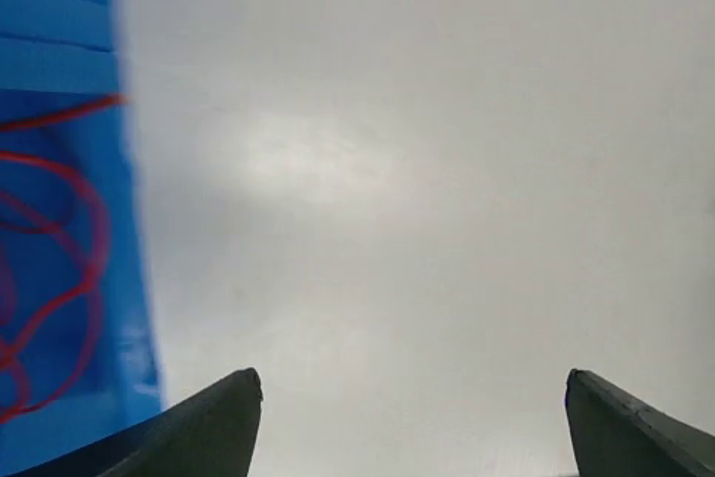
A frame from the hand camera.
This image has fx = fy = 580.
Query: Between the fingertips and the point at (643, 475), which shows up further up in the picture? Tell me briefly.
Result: The fingertips are further up in the picture.
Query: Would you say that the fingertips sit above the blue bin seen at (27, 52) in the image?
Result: No.
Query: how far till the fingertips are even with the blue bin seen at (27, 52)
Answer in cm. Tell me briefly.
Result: 5.8 cm from the fingertips.
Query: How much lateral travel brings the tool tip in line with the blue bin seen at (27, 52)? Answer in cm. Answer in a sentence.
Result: It's 9.3 cm left.
